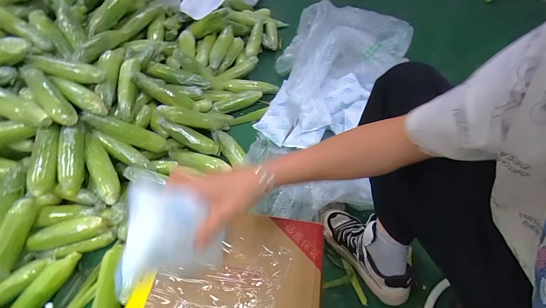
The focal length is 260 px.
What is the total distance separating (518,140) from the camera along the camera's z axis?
0.239 m

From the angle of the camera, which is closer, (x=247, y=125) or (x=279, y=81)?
(x=247, y=125)

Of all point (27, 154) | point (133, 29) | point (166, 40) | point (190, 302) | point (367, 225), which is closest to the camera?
point (190, 302)

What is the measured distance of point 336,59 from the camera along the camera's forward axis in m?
0.952

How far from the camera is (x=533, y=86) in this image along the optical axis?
21.6cm

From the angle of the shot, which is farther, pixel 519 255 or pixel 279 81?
pixel 279 81

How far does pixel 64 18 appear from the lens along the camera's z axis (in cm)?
77.5

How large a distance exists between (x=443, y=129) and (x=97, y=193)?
2.544 feet

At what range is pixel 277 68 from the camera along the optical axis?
108.0cm

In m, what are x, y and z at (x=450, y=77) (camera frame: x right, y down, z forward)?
(0.917, -0.398, 1.325)

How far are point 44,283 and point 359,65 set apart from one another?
113.2 centimetres

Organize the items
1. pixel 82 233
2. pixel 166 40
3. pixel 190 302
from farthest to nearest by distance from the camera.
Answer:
pixel 166 40
pixel 82 233
pixel 190 302

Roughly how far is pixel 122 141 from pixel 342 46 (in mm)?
780

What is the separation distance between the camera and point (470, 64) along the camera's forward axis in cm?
132.4

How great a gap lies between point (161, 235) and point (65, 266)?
562mm

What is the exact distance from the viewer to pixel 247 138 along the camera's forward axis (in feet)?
3.162

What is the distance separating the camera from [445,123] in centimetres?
29.2

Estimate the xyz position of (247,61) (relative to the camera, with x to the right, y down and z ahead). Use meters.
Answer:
(-0.105, -0.382, 1.063)

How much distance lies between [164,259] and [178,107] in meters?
0.613

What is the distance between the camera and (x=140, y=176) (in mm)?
731

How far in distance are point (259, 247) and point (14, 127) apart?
0.697 metres

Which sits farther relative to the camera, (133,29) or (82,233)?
(133,29)

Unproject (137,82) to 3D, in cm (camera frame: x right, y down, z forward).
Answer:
(-41.9, -21.9, 79.1)
